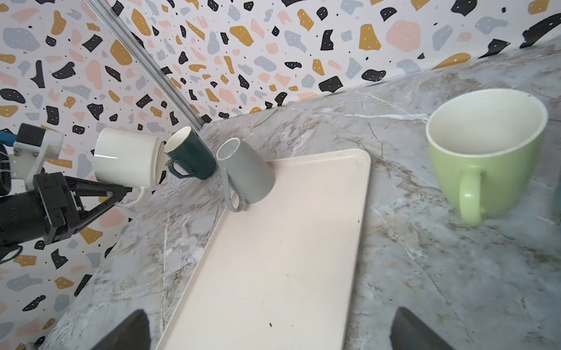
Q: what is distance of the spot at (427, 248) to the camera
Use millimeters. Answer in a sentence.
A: The z-distance from the camera to the spot at (427, 248) is 280 mm.
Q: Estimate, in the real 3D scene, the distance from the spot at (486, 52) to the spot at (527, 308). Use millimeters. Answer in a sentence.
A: The segment joining the spot at (486, 52) and the spot at (527, 308) has a length of 399 mm.
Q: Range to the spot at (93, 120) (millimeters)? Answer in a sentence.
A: Measured from the camera, the spot at (93, 120) is 681 mm away.
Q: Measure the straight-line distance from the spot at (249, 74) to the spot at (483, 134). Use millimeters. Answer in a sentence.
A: distance from the spot at (249, 74) to the spot at (483, 134) is roughly 555 mm
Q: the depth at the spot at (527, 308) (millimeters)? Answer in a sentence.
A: The distance between the lens and the spot at (527, 308) is 214 mm.
